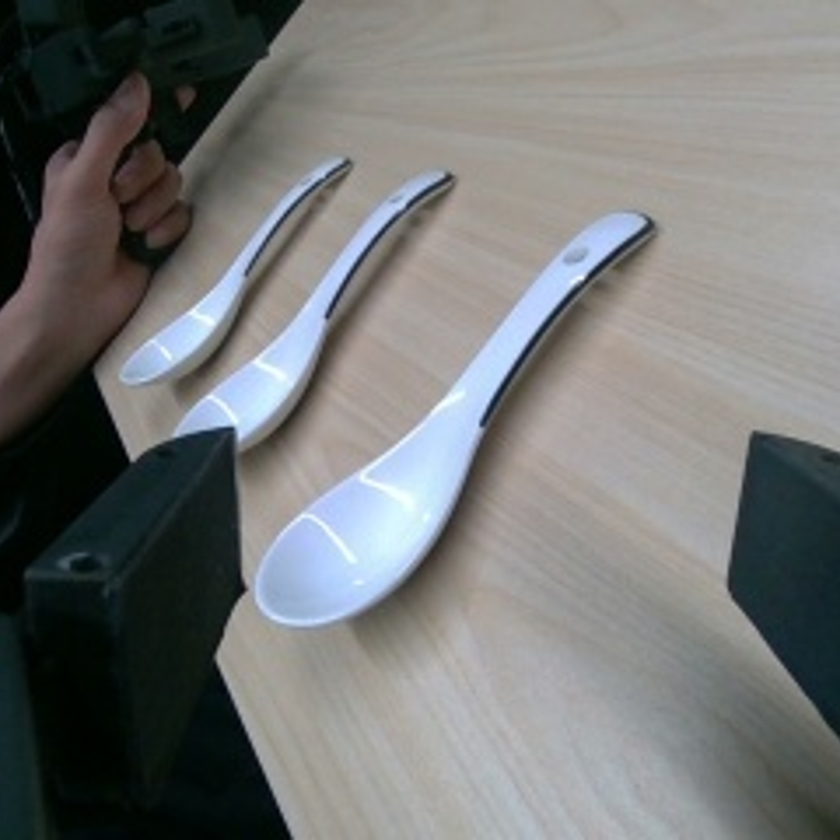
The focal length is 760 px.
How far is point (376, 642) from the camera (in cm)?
18.5
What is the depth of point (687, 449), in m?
0.155
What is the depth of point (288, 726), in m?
0.191
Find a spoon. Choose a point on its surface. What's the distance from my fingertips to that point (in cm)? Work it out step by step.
Where the fingertips would meet: pixel (471, 478), depth: about 11.2 cm
Spoon: pixel (180, 348), depth: about 31.5 cm
Forward = object depth - fingertip depth = 31.5 - 11.2 = 20.3 cm
Right of the fingertips: about -10.4 cm
Down from the fingertips: about -3.9 cm
Total distance = sqrt(forward^2 + right^2 + down^2) = sqrt(20.3^2 + (-10.4)^2 + (-3.9)^2) = 23.1 cm
